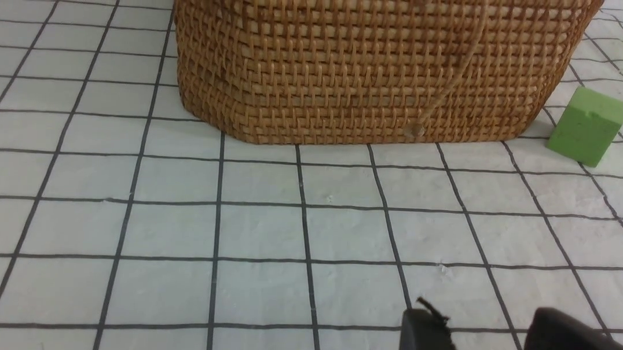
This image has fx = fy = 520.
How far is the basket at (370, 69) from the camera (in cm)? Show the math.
Real size ≈ 25.0 cm
Opposite edges: (177, 72), (564, 72)
Size in the image = 564 - 177 = 387 px
Distance from the camera = focal length * real size / size in the image = 520 * 25.0 / 387 = 33.6 cm
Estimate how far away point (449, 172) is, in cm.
33.7
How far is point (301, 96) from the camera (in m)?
0.319
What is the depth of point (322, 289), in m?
0.261
